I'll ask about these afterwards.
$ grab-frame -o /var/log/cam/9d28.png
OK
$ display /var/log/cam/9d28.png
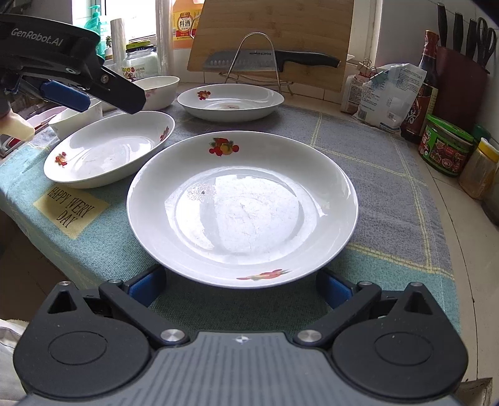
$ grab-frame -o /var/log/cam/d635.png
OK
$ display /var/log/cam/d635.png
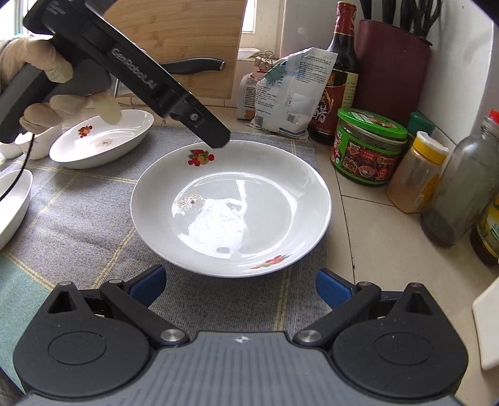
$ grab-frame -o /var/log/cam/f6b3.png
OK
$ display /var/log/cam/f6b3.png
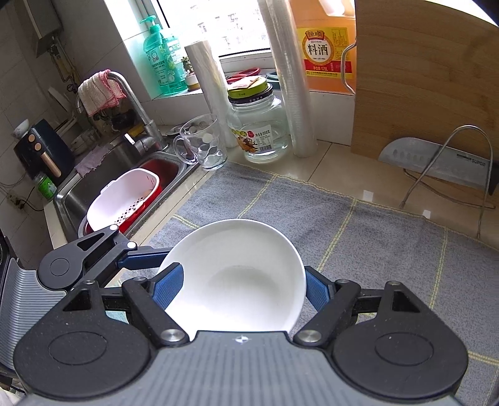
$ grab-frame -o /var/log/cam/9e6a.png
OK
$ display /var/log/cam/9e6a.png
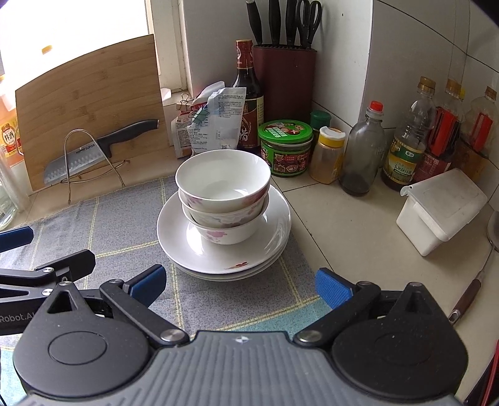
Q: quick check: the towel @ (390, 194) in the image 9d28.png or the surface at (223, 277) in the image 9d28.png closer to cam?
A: surface at (223, 277) in the image 9d28.png
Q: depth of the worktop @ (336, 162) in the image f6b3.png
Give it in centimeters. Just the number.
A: 38.0
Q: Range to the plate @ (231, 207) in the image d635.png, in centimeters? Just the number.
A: 20.7
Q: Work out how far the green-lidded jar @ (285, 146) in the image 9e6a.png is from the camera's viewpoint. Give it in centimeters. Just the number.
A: 38.3
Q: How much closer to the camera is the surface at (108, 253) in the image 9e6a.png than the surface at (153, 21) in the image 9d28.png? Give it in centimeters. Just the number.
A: 28.7
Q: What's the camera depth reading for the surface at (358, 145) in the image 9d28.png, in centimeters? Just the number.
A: 31.3
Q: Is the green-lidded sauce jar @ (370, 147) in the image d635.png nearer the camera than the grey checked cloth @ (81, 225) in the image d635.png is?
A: no
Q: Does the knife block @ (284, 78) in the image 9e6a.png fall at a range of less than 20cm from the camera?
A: no
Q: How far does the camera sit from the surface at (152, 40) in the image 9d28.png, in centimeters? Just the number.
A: 62.0
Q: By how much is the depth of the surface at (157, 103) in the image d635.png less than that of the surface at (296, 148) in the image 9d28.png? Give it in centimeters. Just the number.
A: 11.7
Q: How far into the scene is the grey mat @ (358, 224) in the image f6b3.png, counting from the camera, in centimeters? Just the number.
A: 28.4
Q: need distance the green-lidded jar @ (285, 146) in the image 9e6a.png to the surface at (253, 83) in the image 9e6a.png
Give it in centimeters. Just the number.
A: 13.9
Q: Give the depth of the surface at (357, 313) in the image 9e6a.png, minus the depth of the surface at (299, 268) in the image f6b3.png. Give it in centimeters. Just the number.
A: -5.5
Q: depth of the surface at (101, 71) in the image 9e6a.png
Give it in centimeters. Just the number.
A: 33.3
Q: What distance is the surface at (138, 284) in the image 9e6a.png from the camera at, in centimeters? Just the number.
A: 9.6
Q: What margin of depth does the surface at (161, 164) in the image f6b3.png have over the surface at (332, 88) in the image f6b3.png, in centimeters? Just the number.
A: 23.8
